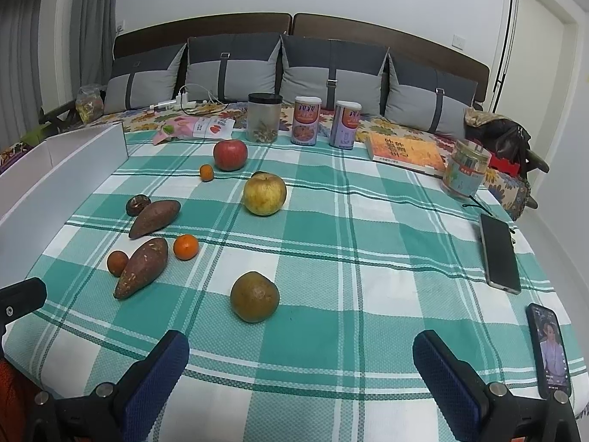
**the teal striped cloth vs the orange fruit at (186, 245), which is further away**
orange fruit

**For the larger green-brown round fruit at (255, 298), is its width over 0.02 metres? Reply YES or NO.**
YES

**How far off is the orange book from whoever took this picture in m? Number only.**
0.615

